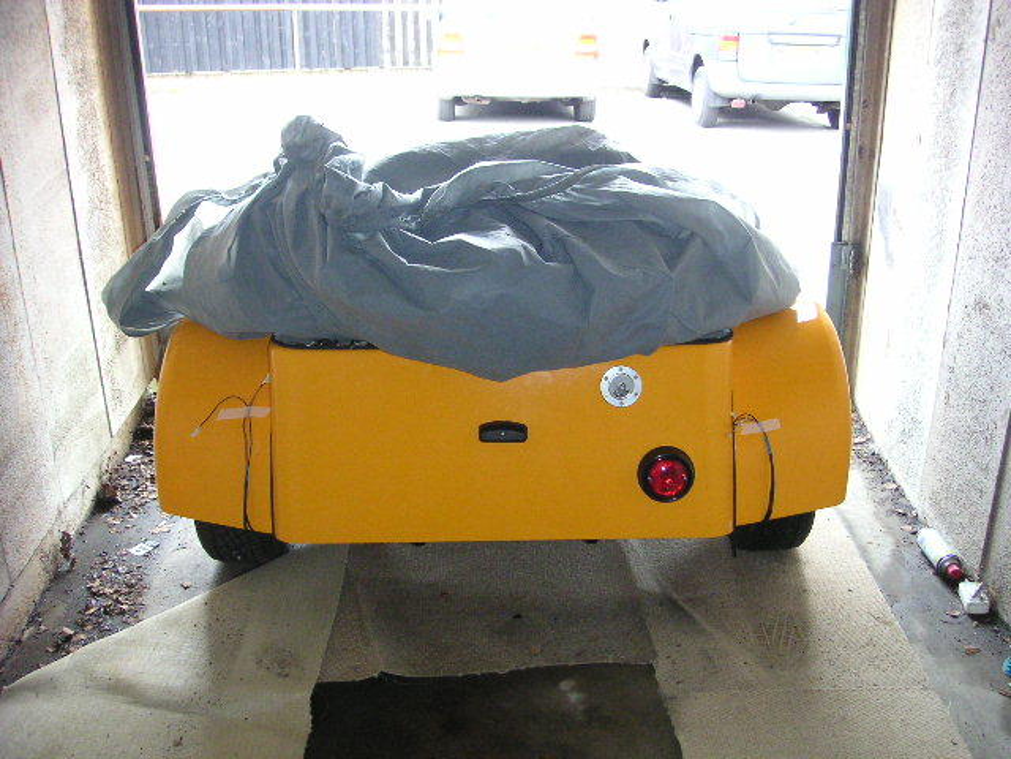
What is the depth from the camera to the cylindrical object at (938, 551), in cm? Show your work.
Opposite edges: (920, 528), (961, 580)
Actual size parallel to the image plane ≈ 17.4 cm
Apparent size = sqrt((961 - 920)^2 + (580 - 528)^2) = 66 px
Focal length ≈ 1110 px
Distance from the camera = focal length * actual size / apparent size = 1110 * 17.4 / 66 = 292.6 cm
